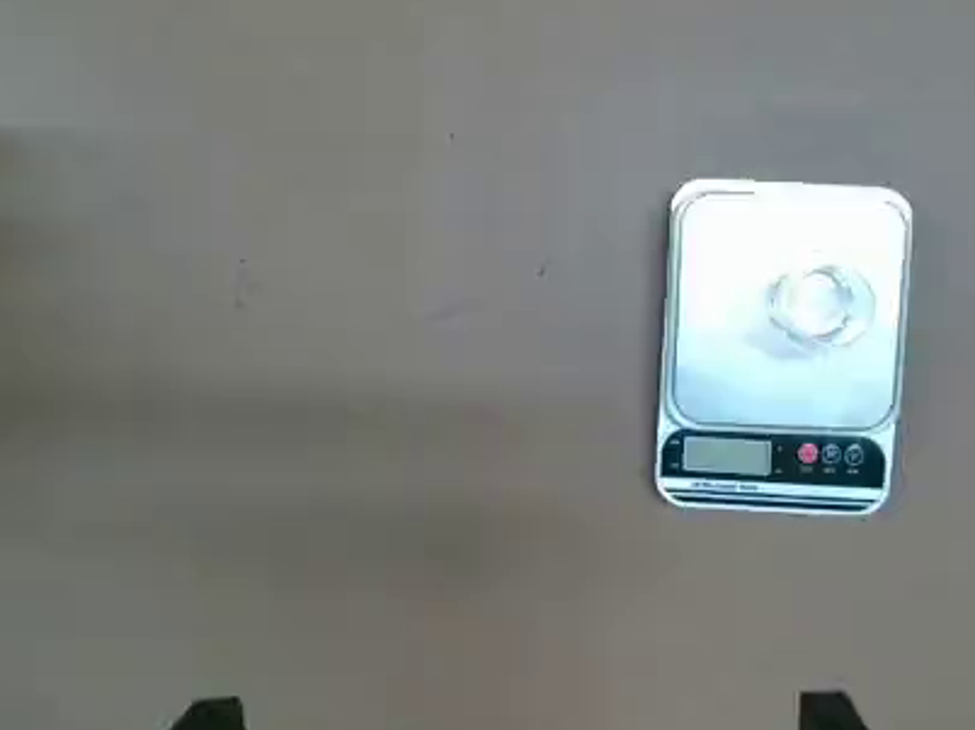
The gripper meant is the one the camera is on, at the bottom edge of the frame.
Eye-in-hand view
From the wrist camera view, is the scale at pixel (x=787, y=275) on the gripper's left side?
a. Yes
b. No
b

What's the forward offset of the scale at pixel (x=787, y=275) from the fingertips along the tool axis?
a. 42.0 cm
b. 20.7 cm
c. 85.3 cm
a

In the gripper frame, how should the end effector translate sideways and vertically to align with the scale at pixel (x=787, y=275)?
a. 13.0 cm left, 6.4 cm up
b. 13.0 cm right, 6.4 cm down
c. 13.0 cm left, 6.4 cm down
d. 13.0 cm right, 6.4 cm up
d

